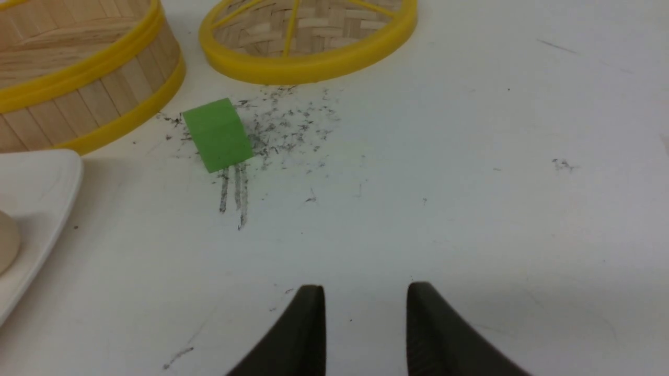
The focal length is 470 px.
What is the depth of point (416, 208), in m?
0.289
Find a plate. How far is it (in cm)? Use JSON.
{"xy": [40, 174], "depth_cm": 34.4}
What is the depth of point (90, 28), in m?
0.493
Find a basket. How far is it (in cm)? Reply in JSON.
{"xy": [277, 42], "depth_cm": 42.3}
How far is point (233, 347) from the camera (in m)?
0.238
